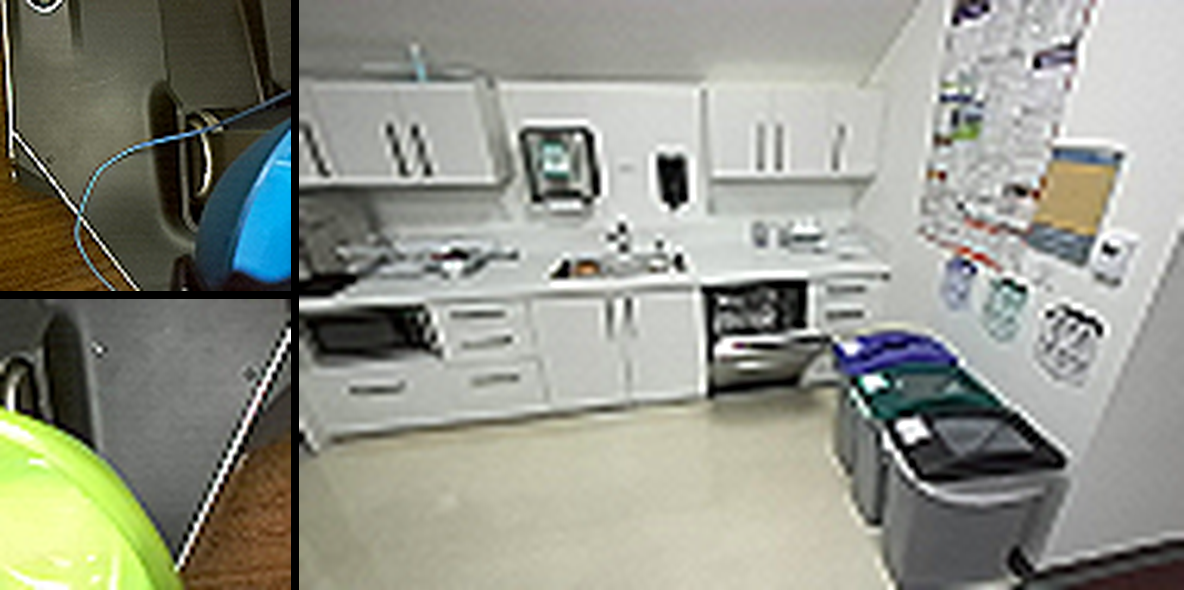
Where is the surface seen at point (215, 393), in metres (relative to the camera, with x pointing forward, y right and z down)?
(0.405, 0.062, -0.046)

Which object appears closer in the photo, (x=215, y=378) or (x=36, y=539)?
(x=36, y=539)

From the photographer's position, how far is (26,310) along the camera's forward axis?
0.464 metres

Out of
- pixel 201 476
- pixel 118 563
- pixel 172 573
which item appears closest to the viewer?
pixel 172 573

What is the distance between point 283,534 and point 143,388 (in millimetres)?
342

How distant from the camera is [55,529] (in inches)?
6.34

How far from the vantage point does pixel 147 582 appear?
0.424ft

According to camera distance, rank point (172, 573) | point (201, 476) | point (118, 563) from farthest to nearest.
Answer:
point (201, 476) → point (118, 563) → point (172, 573)

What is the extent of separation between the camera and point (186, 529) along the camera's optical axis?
1.303 feet

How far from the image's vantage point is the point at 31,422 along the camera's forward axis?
0.121m

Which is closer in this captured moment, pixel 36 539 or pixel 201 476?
pixel 36 539

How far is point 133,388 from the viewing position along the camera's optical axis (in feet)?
1.375

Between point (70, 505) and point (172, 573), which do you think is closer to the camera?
point (172, 573)

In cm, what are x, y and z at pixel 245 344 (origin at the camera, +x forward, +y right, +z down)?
(40.3, 8.7, -8.9)

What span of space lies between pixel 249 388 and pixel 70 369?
16.9 centimetres

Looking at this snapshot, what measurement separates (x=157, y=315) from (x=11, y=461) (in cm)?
30.1

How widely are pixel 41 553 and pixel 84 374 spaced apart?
11.22 inches

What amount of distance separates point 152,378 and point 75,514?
0.275m

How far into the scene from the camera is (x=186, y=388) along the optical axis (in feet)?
1.348

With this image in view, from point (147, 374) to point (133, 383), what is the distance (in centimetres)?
1.6

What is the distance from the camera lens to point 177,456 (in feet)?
1.339

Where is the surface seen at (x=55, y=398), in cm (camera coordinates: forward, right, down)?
(42.8, -8.9, -4.6)

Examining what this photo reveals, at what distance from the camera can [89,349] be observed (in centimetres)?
42.5
